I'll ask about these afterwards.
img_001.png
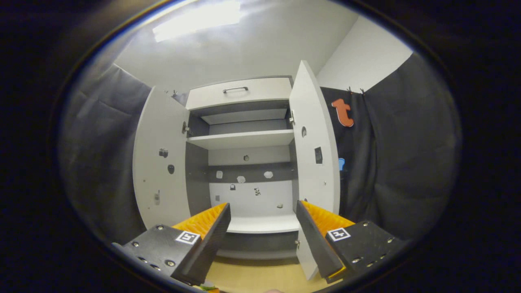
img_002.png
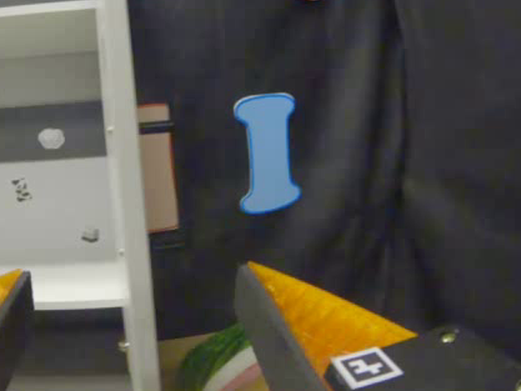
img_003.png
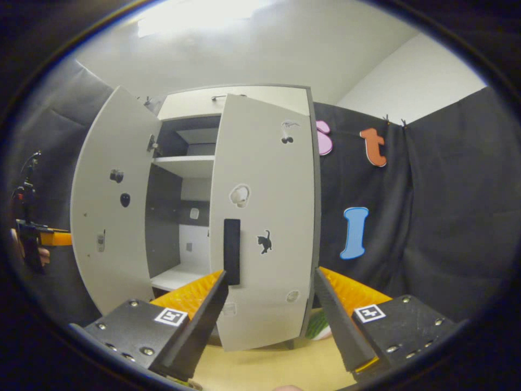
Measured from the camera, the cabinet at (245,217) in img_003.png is 370 mm away.
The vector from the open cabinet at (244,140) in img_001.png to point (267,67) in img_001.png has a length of 1920 mm.
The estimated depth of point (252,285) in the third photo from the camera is 362 mm.
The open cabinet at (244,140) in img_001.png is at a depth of 579 mm.
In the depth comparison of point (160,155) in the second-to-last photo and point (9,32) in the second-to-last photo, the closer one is point (9,32) in the second-to-last photo.
